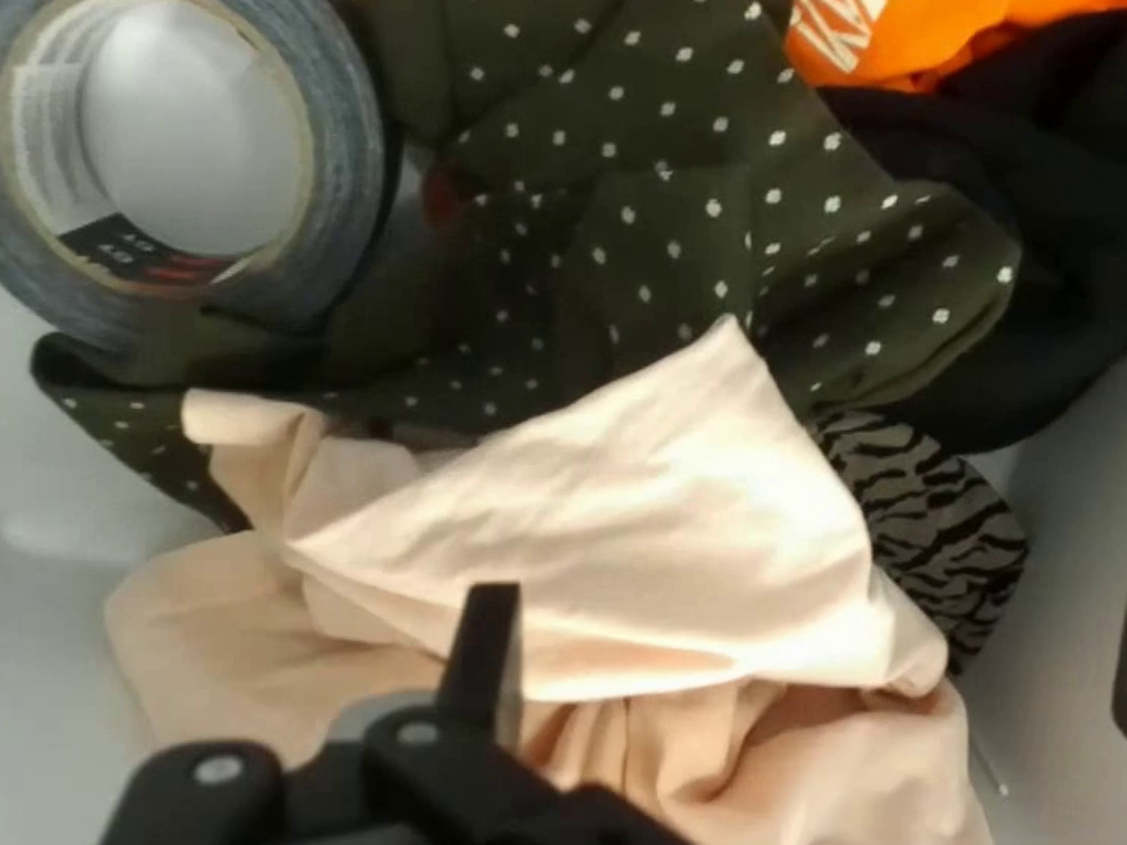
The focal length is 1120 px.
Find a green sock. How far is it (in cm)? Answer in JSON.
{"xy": [687, 203], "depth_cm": 27.7}
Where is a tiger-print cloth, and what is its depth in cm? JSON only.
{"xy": [929, 537], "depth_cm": 37.0}
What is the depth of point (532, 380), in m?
0.325
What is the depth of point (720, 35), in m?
0.282
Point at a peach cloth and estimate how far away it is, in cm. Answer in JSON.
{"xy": [624, 525], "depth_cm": 28.0}
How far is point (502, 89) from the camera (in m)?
0.313
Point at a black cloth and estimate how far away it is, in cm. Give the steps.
Position in the image: (1110, 203)
Endpoints: (997, 50), (1096, 380)
Apparent size = sqrt((1096 - 997)^2 + (380 - 50)^2) = 345 px
Physical size: about 9.7 cm
Depth = focal length * physical size / apparent size = 1120 * 9.7 / 345 = 31.5 cm
